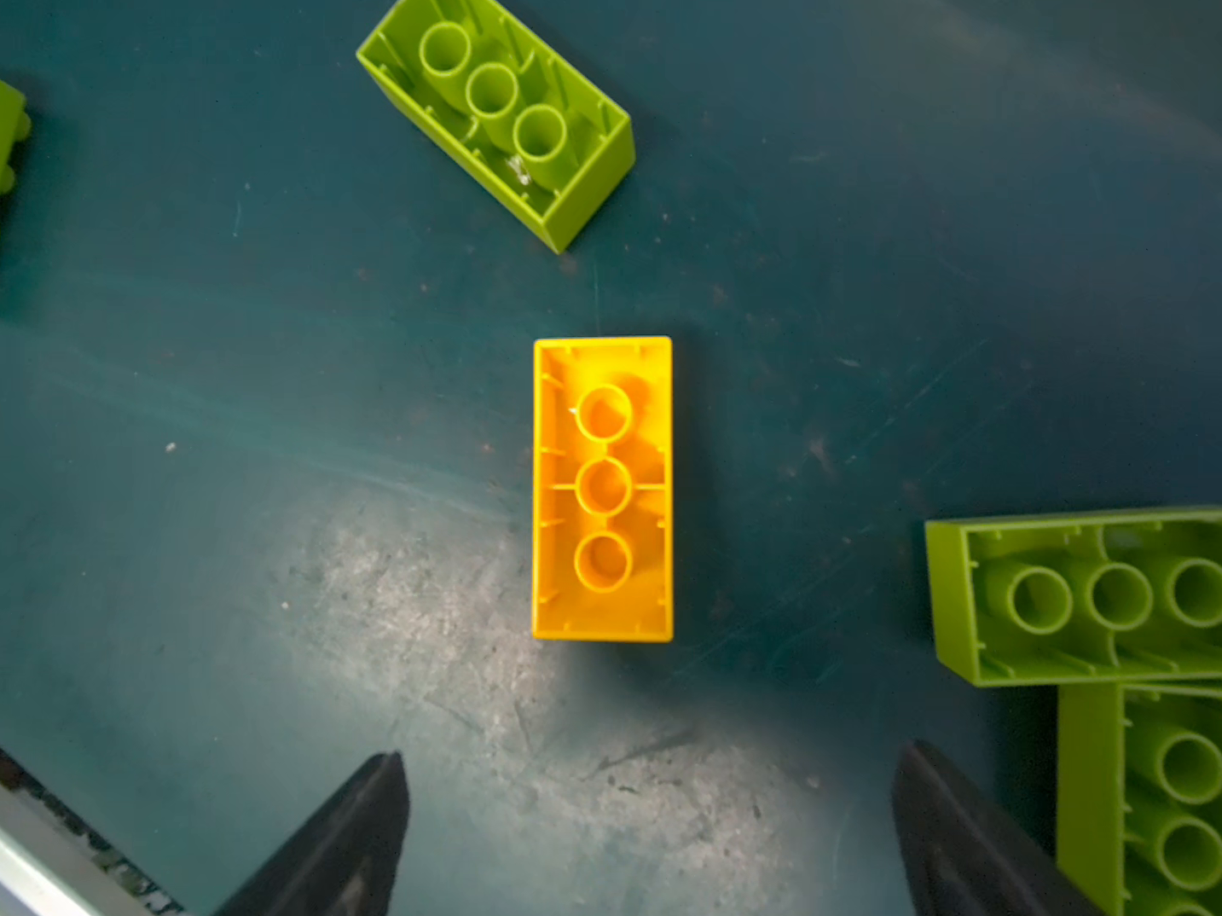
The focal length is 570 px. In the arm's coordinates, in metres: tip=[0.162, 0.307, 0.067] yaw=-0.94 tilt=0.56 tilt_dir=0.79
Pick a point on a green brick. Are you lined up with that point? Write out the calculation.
Green brick: at (468, 72)
Where the gripper would land: (643, 678)
Offset right in the image ≈ -0.042 m
Offset up in the image ≈ 0.144 m
Image right, in the arm's axes = (cos(yaw), sin(yaw)) = (cos(-0.94), sin(-0.94)) = (0.590, -0.808)
Image up, in the arm's axes = (-sin(yaw), cos(yaw)) = (0.808, 0.590)
Move = offset right · image right + offset up · image up = -0.042 · (0.590, -0.808) + 0.144 · (0.808, 0.590) = (0.092, 0.119) m
Target = tip + move = (0.162, 0.307) + (0.092, 0.119) = (0.254, 0.426) m
Length of the move = √(0.092² + 0.119²) = 0.150 m
Lined up (within 0.02 m)? 0.150 ≥ 0.02, so no
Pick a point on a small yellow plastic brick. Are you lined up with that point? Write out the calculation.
Small yellow plastic brick: at (605, 527)
Where the gripper would land: (643, 678)
Offset right in the image ≈ -0.007 m
Offset up in the image ≈ 0.038 m
Image right, in the arm's axes = (cos(yaw), sin(yaw)) = (cos(-0.94), sin(-0.94)) = (0.590, -0.808)
Image up, in the arm's axes = (-sin(yaw), cos(yaw)) = (0.808, 0.590)
Move = offset right · image right + offset up · image up = -0.007 · (0.590, -0.808) + 0.038 · (0.808, 0.590) = (0.027, 0.028) m
Target = tip + move = (0.162, 0.307) + (0.027, 0.028) = (0.189, 0.335) m
Length of the move = √(0.027² + 0.028²) = 0.039 m
Lined up (within 0.02 m)? 0.039 ≥ 0.02, so no
